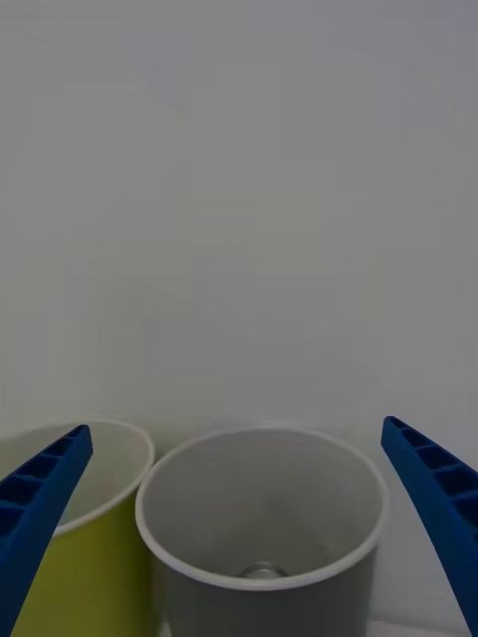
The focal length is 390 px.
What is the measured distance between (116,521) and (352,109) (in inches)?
16.23

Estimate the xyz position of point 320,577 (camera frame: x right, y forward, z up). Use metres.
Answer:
(0.051, 0.233, -0.154)

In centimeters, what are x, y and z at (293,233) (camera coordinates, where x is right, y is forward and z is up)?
(5.6, 38.0, 8.5)

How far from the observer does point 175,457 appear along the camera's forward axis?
0.39m

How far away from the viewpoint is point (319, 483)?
40.2 cm

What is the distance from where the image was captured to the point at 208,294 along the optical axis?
413mm

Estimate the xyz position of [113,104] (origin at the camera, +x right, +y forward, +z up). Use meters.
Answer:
(-0.124, 0.396, 0.222)

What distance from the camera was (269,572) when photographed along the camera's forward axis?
0.44 metres

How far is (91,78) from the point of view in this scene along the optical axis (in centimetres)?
39.4

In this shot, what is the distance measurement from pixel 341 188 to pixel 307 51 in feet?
0.40

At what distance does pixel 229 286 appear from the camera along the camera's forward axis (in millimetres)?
406

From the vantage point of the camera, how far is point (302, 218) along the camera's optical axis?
375mm

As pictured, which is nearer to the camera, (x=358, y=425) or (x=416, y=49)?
(x=416, y=49)

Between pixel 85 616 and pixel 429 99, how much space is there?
0.53 meters

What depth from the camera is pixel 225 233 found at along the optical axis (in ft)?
1.30

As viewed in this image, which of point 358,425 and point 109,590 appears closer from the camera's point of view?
point 109,590

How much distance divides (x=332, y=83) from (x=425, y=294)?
208 mm

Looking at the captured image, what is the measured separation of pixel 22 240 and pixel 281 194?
0.30 metres

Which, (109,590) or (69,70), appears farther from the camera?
(69,70)

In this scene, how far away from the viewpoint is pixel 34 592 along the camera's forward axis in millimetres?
303

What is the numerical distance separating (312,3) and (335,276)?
238mm
